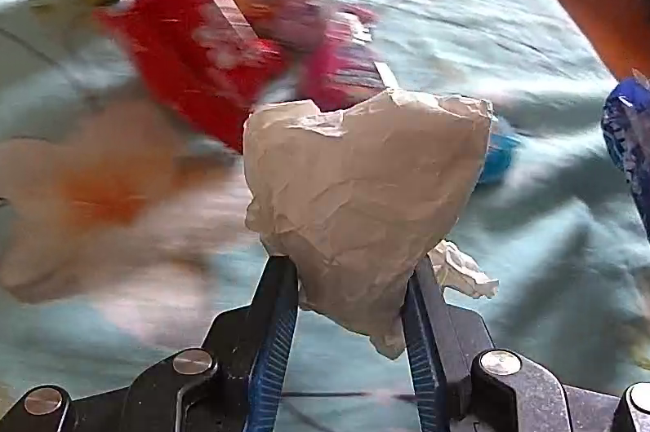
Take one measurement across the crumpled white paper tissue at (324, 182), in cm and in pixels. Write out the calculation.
Real span ≈ 4.9 cm
Opposite edges: (243, 147), (448, 235)
Apparent span = √((448 − 243)² + (235 − 147)²) = 223 px
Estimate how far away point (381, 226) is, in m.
0.102
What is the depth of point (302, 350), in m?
0.144
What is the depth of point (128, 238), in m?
0.156
